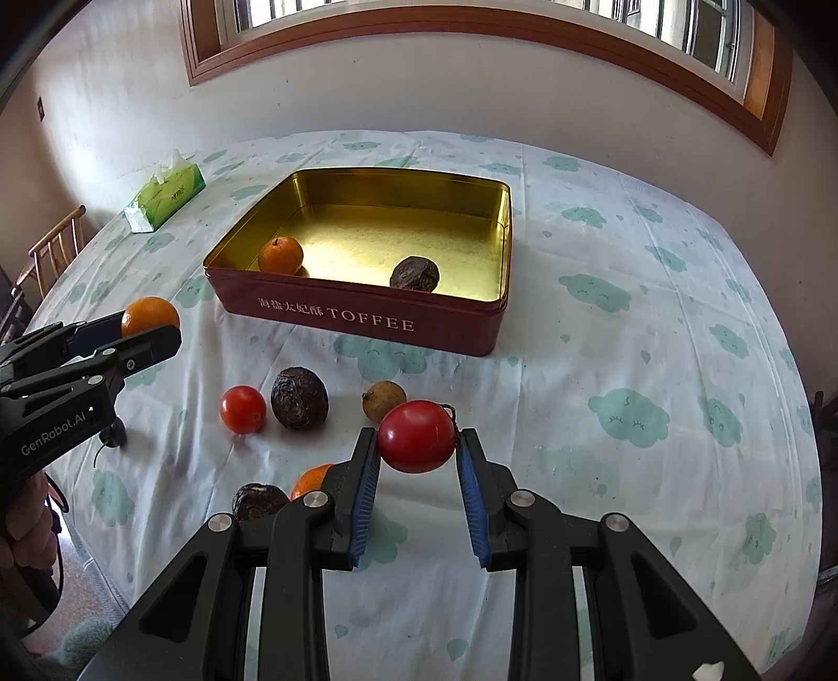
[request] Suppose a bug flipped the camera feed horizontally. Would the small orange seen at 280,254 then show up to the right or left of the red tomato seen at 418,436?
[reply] Right.
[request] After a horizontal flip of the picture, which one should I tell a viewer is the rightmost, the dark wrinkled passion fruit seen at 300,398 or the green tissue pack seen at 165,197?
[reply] The green tissue pack.
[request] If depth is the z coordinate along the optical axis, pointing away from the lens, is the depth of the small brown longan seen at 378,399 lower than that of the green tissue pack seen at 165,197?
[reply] Yes.
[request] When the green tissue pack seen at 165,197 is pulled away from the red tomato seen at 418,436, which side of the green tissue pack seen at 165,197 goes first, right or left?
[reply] Left.
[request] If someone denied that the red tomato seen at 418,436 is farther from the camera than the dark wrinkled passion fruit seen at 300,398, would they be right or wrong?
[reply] Right.
